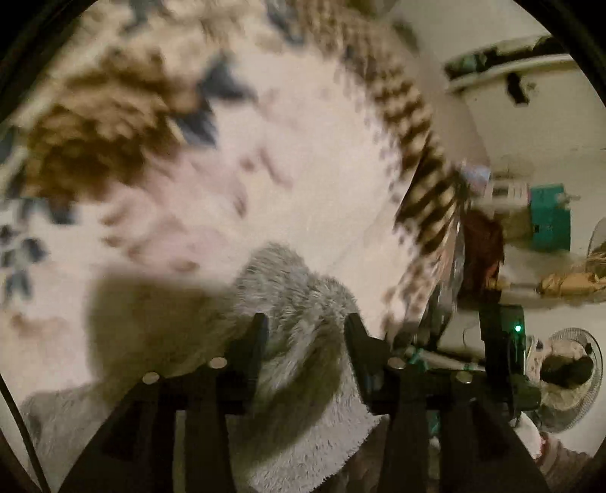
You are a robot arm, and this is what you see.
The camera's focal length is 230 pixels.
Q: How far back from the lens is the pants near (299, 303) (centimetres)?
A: 17.8 centimetres
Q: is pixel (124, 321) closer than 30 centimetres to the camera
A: yes
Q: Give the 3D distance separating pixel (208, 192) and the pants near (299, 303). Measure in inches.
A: 4.3 inches
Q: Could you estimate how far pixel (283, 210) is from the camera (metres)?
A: 0.183 metres
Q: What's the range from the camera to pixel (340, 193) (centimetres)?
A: 21.3 centimetres
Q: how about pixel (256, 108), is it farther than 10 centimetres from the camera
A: yes
